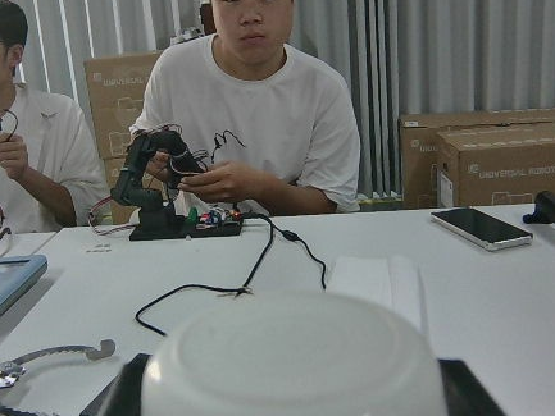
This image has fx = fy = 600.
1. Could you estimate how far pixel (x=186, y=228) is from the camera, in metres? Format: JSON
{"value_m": 1.058}
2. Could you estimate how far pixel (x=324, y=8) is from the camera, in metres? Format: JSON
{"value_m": 3.112}
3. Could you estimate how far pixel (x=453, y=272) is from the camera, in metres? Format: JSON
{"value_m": 0.846}
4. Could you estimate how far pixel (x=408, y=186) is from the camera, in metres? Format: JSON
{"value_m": 3.101}
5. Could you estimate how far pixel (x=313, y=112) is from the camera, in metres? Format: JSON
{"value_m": 1.352}
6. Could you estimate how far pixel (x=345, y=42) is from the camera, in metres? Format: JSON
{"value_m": 3.167}
